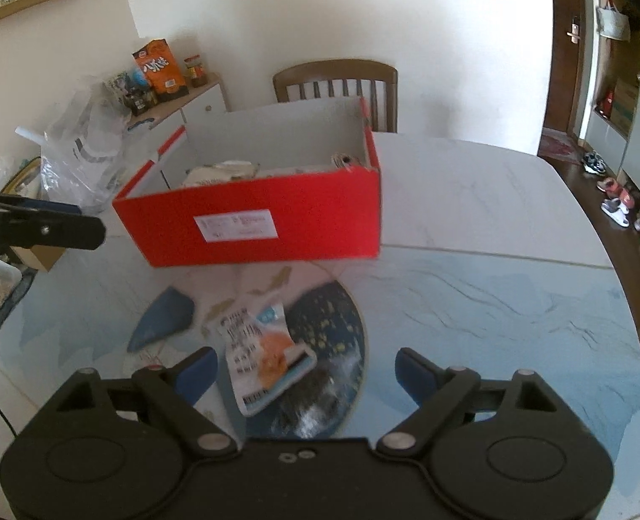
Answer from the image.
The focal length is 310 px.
Operator: What's the range from the camera to point (354,330) (mm)? Reply in plain English.
Robot: In this image, the depth of point (354,330) is roughly 268 mm.
Operator: What's the range from the camera to point (264,63) (mm)? Reply in plain English.
Robot: In this image, the depth of point (264,63) is roughly 1032 mm.
Operator: What's the range from the camera to point (488,155) (mm)? Reply in plain English.
Robot: In this image, the depth of point (488,155) is roughly 453 mm.
Operator: What's the range from the camera to point (227,232) (mm)? Reply in plain English.
Robot: In this image, the depth of point (227,232) is roughly 306 mm.
Operator: What's the range from the camera to point (55,267) (mm)? Reply in plain English.
Robot: In this image, the depth of point (55,267) is roughly 412 mm.
Operator: What's the range from the camera to point (558,215) (mm)? Reply in plain English.
Robot: In this image, the depth of point (558,215) is roughly 338 mm.
